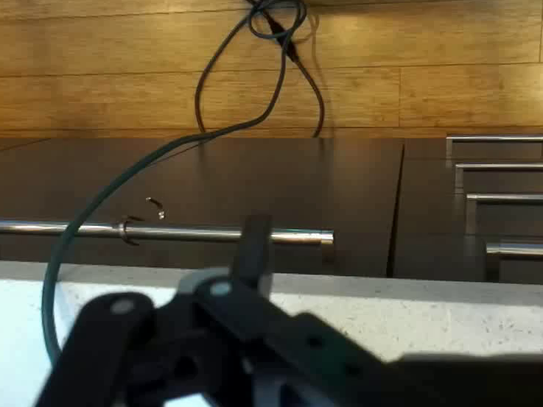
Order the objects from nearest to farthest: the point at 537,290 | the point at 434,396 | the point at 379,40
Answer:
the point at 434,396, the point at 537,290, the point at 379,40

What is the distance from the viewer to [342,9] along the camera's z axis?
4.461ft

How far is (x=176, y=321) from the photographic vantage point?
0.117 metres

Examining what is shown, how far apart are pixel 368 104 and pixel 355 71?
9.2cm

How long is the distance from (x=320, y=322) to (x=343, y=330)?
0.921 feet

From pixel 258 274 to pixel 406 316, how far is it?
248mm

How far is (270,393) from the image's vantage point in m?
0.097

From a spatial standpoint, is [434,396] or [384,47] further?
[384,47]

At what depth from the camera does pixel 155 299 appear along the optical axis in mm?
395

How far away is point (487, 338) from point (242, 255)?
26.5cm

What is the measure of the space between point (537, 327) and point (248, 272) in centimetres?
27.5

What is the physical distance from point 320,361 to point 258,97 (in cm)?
141.0

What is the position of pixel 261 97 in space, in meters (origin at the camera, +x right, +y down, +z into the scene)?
(-0.026, -0.288, 1.461)

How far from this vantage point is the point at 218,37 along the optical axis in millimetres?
1447

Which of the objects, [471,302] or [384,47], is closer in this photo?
[471,302]

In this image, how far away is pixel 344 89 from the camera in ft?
4.630

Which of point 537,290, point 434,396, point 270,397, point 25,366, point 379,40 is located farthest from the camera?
point 379,40

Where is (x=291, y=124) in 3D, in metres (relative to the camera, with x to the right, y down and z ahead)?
(0.055, -0.217, 1.461)

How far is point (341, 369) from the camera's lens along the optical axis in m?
0.086

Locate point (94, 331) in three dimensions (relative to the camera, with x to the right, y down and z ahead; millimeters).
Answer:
(-33, 24, 105)

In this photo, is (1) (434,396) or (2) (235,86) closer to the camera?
(1) (434,396)

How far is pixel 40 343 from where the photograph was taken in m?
0.432

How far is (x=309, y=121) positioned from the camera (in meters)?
1.446
